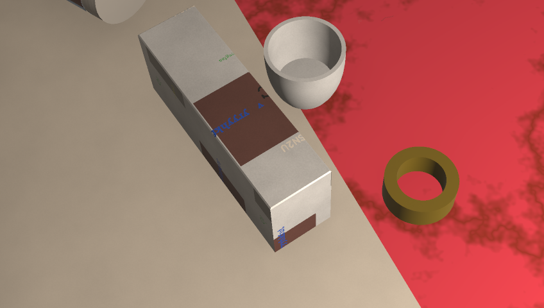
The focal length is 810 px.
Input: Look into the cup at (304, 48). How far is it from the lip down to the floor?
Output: About 3.7 centimetres
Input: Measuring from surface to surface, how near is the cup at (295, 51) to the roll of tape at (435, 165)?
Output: About 6.3 centimetres
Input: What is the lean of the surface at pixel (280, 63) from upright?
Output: About 17°
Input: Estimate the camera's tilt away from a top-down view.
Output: About 31°
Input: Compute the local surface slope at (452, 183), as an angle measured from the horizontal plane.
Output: About 0°
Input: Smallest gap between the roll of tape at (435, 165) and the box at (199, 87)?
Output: About 3.8 centimetres
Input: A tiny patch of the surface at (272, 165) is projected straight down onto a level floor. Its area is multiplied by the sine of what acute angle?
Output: About 90°
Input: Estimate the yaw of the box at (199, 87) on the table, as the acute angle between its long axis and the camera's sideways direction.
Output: About 56°
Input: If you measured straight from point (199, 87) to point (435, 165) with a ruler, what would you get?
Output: About 16.3 centimetres
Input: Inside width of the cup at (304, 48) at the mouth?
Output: About 5.0 centimetres
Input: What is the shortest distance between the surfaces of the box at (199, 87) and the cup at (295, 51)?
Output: About 1.9 centimetres
